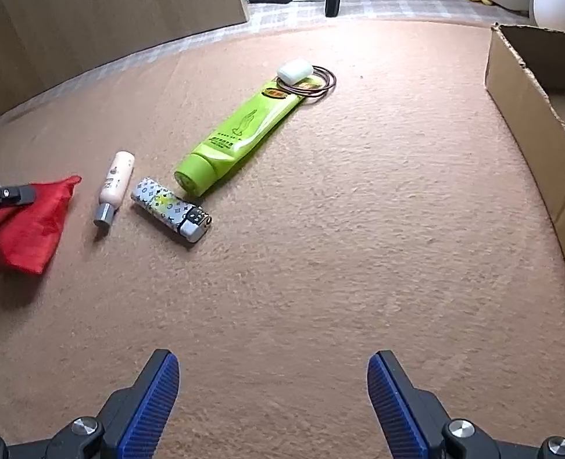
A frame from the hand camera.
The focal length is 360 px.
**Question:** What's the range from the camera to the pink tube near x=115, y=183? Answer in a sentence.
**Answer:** Looking through the camera, the pink tube near x=115, y=183 is about 27.7 cm away.

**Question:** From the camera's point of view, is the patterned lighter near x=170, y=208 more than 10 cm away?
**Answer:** Yes.

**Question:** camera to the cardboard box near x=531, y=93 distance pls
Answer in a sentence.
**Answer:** The image puts the cardboard box near x=531, y=93 at a depth of 18.3 cm.

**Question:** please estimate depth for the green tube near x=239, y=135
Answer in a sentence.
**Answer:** The range from the camera to the green tube near x=239, y=135 is 27.2 cm.

